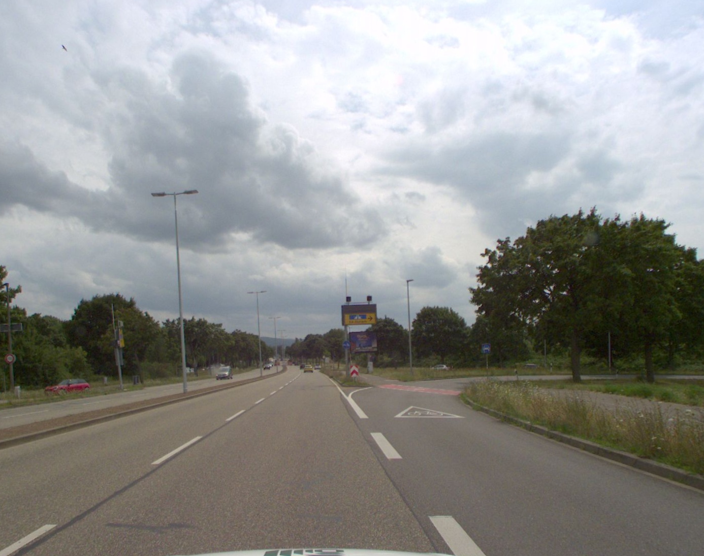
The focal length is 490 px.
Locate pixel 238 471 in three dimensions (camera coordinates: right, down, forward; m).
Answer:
(-1.63, 2.71, 6.58)

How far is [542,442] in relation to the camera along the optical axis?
9.23m

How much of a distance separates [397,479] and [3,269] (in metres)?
42.1

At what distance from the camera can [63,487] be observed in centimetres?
552

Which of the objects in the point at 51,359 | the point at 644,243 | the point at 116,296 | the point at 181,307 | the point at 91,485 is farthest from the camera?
the point at 116,296

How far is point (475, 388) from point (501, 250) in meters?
21.3

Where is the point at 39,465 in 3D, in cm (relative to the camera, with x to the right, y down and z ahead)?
(-487, 284, 683)

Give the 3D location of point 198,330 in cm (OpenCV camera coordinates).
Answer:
(-2494, 831, 7675)

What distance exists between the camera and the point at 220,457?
761cm

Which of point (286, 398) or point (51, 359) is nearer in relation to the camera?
point (286, 398)

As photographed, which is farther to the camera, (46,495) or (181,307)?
(181,307)

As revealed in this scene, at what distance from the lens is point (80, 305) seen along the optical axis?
63.6 meters

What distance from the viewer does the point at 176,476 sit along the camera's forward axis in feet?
20.6

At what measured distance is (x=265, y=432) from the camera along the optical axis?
10.5 metres

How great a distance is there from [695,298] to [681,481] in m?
42.0

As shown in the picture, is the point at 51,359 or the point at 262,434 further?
the point at 51,359

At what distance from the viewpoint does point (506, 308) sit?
37906 mm

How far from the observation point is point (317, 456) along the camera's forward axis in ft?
25.1

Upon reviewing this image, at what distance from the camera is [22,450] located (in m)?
8.24

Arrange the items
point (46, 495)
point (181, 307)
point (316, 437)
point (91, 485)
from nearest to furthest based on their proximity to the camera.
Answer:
point (46, 495)
point (91, 485)
point (316, 437)
point (181, 307)

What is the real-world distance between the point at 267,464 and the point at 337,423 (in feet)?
17.2

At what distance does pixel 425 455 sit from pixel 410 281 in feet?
123

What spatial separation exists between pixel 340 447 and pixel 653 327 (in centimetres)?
3605
